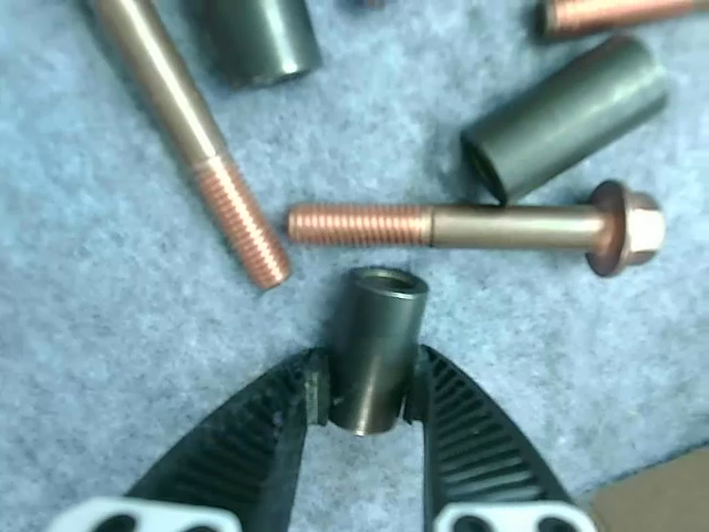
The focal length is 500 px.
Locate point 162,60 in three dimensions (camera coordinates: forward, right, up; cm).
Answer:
(8.9, -3.6, 3.7)

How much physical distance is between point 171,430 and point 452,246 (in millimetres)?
82

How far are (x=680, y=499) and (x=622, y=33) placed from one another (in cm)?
10.7

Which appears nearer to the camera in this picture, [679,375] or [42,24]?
[42,24]

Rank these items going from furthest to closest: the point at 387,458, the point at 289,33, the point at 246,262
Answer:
the point at 387,458 → the point at 246,262 → the point at 289,33

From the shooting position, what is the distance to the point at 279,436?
0.093 m

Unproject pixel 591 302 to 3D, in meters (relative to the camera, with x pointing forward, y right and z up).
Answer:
(0.118, 0.053, -0.008)

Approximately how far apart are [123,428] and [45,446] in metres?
0.020

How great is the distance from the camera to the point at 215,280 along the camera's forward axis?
0.367 ft

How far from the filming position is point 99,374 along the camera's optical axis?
11.8 centimetres

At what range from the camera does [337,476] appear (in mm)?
130

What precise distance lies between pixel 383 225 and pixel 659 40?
0.067 m

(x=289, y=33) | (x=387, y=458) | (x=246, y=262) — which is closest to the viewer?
(x=289, y=33)

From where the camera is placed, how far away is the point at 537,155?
3.64 inches

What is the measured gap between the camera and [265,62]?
0.278 ft

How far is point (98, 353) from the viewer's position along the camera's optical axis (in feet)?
0.381

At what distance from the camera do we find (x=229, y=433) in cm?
9.2

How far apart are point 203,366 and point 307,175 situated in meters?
0.052

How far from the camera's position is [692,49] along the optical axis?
0.101 meters

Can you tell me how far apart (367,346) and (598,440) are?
2.85 inches

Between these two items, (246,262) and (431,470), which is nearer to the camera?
(431,470)

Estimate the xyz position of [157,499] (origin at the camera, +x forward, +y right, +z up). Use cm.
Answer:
(7.6, -3.2, -3.5)
